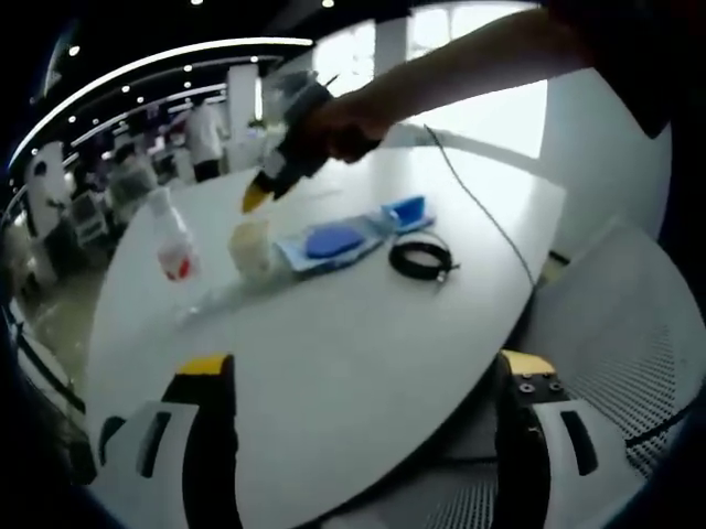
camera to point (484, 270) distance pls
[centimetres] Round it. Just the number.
37

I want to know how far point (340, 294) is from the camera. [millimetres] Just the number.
320

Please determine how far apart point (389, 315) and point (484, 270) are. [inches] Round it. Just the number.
8

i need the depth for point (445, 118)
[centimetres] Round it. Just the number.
220

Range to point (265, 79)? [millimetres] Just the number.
4373

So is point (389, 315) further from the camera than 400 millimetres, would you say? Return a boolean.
False

